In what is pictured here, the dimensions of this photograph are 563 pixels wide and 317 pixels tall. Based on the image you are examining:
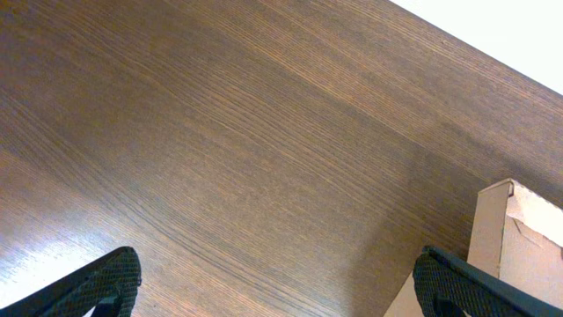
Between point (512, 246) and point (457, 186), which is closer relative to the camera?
point (512, 246)

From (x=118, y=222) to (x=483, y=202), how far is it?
1.439 feet

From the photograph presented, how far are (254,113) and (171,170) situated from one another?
0.428 ft

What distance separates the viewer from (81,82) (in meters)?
0.374

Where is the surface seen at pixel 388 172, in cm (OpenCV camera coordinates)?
(13.7, 1.7, 37.1)

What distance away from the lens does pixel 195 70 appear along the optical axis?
0.375m

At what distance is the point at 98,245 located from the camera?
365 mm

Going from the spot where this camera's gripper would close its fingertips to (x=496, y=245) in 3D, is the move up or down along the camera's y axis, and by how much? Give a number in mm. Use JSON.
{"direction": "down", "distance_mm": 46}

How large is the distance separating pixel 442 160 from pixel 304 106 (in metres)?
0.194

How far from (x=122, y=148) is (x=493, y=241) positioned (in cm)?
43.1

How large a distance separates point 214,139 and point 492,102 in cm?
37.0

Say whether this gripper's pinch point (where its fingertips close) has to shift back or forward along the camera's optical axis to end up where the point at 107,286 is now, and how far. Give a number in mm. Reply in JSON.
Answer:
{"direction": "back", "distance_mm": 18}

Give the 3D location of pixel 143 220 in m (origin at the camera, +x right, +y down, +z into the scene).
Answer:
(-0.180, 0.079, 0.367)

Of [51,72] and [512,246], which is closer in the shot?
[512,246]

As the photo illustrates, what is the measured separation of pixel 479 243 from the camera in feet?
0.917

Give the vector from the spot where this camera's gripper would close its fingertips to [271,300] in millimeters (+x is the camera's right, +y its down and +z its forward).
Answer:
(-14, 147, 268)

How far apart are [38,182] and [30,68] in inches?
5.99

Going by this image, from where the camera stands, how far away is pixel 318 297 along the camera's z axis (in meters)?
0.363

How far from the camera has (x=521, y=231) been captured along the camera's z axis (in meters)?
0.322

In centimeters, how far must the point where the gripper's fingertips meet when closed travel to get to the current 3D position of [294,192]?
27.4

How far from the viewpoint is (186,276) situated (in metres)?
0.364

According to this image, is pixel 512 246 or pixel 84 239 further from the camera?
pixel 84 239

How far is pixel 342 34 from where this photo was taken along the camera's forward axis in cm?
37.8

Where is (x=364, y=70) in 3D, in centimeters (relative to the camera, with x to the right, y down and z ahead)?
(10.8, -11.7, 37.6)

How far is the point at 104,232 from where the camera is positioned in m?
0.366
